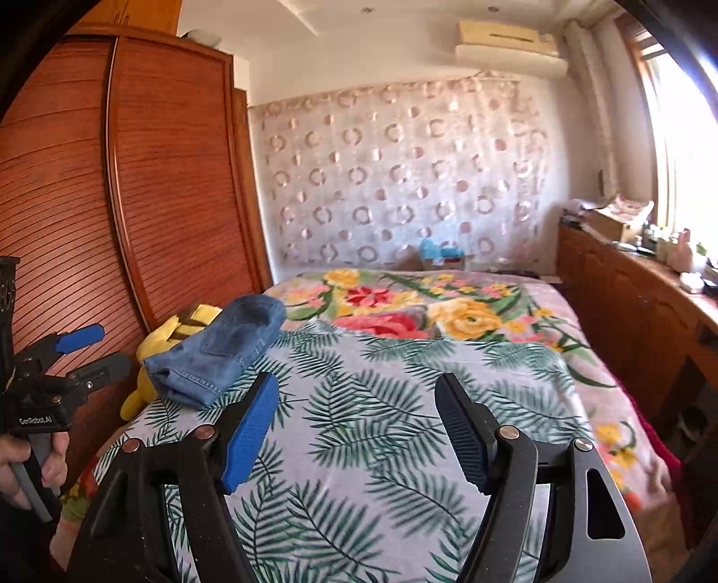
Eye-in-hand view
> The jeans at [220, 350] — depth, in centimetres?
38.0 cm.
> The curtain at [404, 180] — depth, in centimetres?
178.7 cm.
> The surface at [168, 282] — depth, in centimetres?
79.5 cm.
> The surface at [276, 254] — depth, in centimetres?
225.4 cm.
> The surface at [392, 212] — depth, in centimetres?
190.7 cm.
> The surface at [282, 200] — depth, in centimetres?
203.6 cm.
